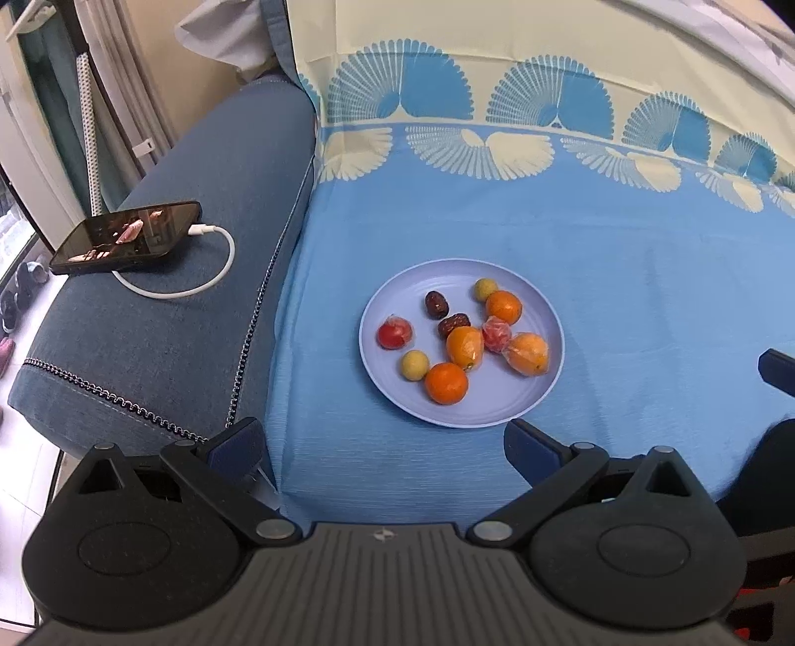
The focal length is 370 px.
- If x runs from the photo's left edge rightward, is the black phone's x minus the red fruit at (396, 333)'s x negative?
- Yes.
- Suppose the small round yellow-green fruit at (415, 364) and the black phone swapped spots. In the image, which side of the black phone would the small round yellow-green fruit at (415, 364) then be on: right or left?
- Left.
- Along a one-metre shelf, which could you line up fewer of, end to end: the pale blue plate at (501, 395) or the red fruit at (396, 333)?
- The pale blue plate.
